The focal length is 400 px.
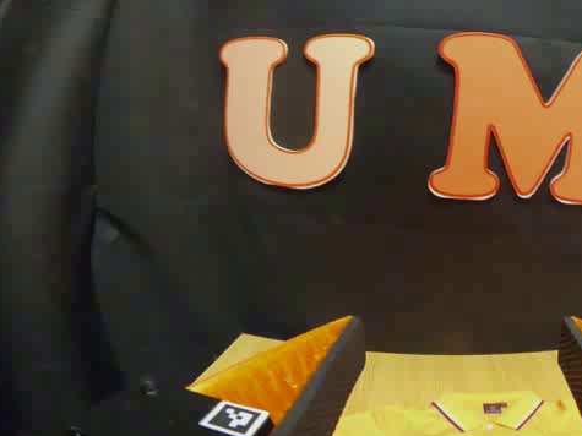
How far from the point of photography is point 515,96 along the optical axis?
0.534 m

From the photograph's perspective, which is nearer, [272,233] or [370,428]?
[370,428]

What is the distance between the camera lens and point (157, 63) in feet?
2.547

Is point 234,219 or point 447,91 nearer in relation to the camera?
point 447,91

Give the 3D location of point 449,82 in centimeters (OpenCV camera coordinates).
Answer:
(25.5, -25.9, 57.9)

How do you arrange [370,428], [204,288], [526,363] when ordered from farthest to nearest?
[204,288] → [526,363] → [370,428]

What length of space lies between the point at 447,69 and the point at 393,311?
537 mm

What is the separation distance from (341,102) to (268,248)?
1.163 feet

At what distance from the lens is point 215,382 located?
0.369 feet

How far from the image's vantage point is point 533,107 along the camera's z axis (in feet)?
1.724

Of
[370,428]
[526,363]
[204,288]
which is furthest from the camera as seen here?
[204,288]

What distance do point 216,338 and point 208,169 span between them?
0.418 metres

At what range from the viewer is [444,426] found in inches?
20.88

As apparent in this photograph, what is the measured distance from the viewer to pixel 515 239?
61.5 centimetres

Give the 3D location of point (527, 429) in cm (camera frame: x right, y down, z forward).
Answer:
(31.1, 40.8, 46.4)

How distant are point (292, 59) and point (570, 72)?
0.510 metres

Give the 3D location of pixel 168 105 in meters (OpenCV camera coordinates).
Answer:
(-0.277, -0.242, 0.781)

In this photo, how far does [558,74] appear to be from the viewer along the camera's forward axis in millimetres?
499

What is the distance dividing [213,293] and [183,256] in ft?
0.350

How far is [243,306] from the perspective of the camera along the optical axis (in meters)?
0.864

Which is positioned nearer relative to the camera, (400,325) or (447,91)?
(447,91)

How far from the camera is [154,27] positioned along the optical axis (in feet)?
2.533

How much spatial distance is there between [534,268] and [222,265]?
62.6 centimetres
